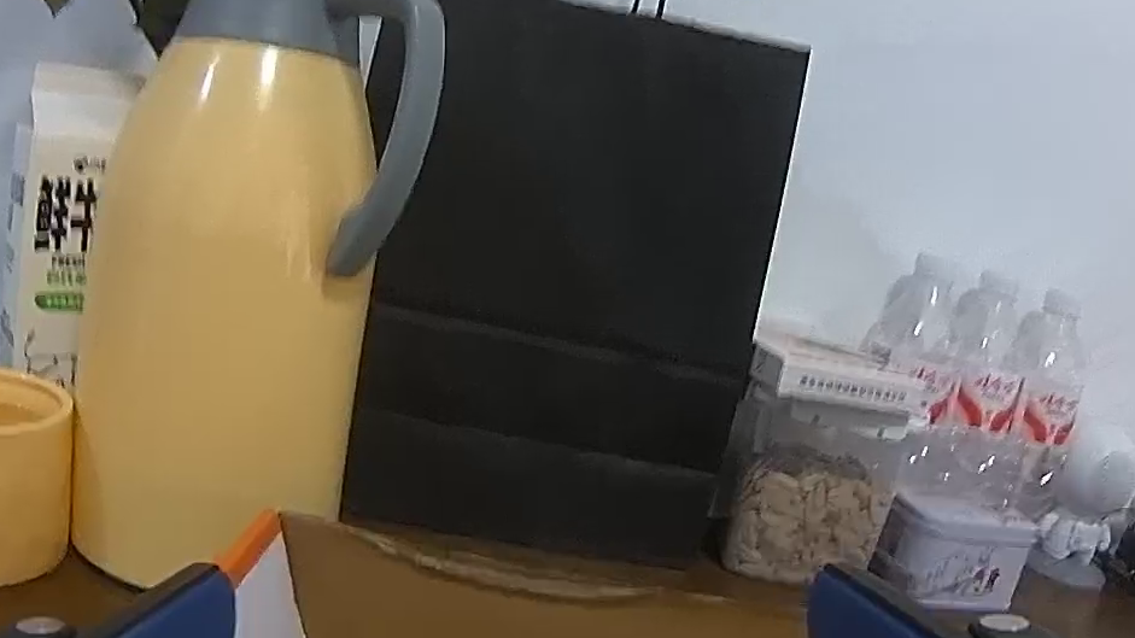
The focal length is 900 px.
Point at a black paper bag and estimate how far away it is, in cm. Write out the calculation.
Pixel: (573, 264)
Edge pixels: (523, 542), (606, 10)
Apparent size = sqrt((606 - 523)^2 + (542 - 10)^2) = 538 px
Physical size ≈ 32.3 cm
Distance = focal length * physical size / apparent size = 900 * 32.3 / 538 = 54.0 cm
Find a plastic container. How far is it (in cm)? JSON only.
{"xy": [948, 552], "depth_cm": 54.3}
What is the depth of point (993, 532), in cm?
54.7
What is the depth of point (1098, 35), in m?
0.62
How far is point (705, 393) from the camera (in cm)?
53.5
